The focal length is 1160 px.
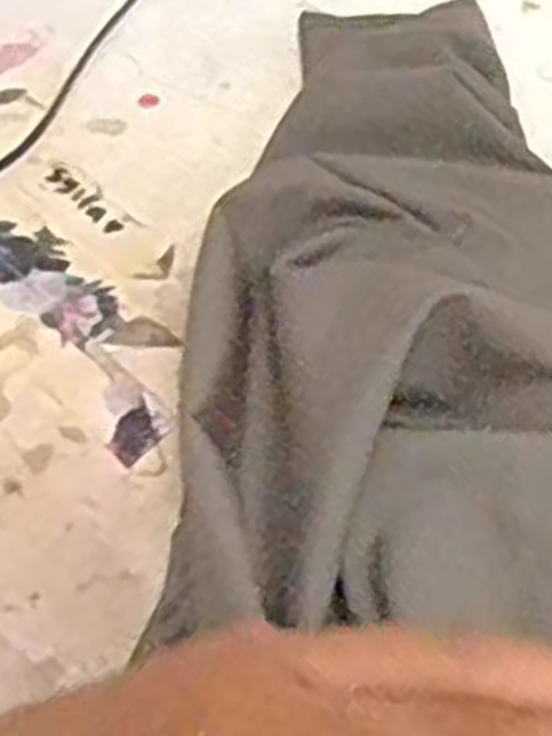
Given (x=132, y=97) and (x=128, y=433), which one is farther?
(x=132, y=97)

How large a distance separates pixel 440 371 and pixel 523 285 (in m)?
0.080

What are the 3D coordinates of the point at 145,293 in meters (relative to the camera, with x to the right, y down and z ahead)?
(-0.050, -0.029, 0.452)

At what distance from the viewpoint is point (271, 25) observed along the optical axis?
1.763 feet

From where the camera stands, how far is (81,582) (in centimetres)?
39.2

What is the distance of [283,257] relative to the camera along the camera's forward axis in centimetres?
42.4

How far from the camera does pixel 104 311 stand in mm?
447

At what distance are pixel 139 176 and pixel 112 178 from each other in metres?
0.011

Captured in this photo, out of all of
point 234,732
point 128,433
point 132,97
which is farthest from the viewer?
point 132,97

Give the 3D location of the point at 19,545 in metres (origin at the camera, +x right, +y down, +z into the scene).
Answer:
(-0.082, 0.055, 0.395)

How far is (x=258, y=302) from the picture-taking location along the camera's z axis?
0.405 metres

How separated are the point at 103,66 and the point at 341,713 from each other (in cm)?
37.0

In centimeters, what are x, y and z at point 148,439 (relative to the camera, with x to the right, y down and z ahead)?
(-4.4, 2.4, 41.7)

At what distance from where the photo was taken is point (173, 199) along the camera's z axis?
478mm

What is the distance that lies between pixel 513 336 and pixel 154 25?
10.33 inches

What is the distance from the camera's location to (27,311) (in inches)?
17.54

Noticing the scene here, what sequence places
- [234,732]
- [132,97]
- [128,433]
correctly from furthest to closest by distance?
[132,97] → [128,433] → [234,732]

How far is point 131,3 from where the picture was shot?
546 mm

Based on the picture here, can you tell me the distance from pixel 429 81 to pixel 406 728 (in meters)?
0.320

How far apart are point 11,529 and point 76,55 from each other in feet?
0.762

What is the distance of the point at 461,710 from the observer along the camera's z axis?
0.218 metres

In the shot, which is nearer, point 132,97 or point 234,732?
point 234,732
